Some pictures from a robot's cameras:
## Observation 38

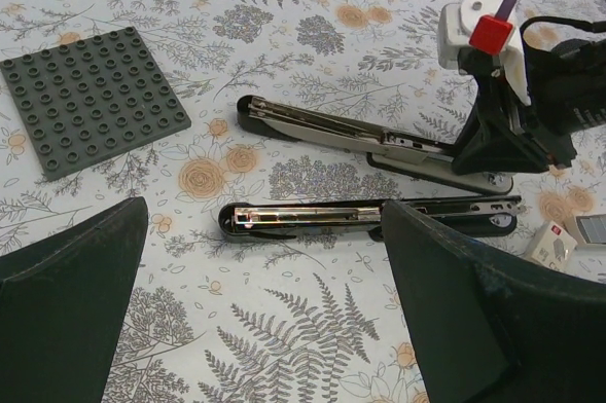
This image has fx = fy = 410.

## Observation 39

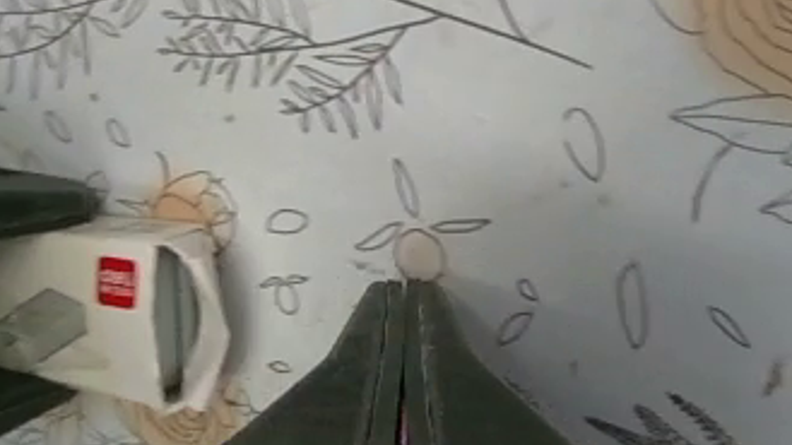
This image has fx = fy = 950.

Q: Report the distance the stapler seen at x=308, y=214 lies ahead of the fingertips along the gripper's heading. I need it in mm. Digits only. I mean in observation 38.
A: 95
